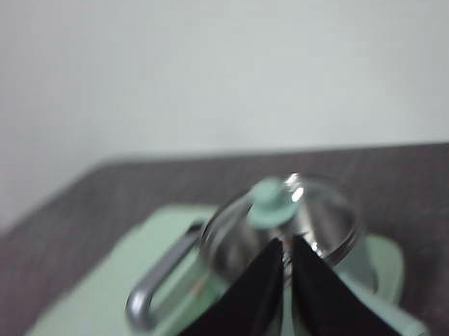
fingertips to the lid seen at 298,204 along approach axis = 258 millimetres
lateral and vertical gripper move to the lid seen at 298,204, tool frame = right by 12 millimetres, down by 126 millimetres
